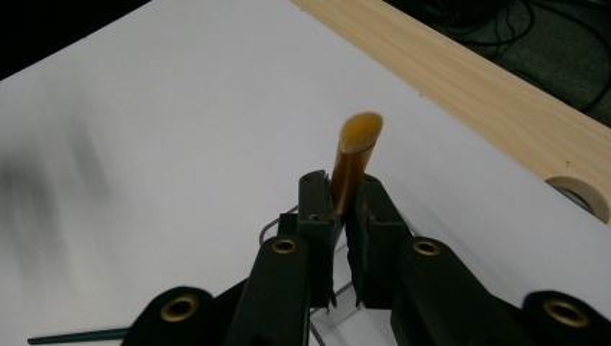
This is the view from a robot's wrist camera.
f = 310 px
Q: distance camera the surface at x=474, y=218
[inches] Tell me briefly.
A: From where the picture was taken, the surface at x=474, y=218 is about 9.2 inches away.
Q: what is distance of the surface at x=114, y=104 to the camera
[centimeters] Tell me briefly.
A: In this image, the depth of the surface at x=114, y=104 is roughly 37.3 centimeters.
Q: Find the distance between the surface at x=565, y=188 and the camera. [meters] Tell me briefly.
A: From where the picture was taken, the surface at x=565, y=188 is about 0.258 meters away.
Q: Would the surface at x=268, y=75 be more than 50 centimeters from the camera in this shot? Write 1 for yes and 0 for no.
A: 0
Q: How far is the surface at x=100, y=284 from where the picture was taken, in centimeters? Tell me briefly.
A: The estimated depth of the surface at x=100, y=284 from the camera is 26.3 centimeters.
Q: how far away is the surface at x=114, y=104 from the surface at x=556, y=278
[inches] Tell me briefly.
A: distance from the surface at x=556, y=278 to the surface at x=114, y=104 is roughly 17.9 inches
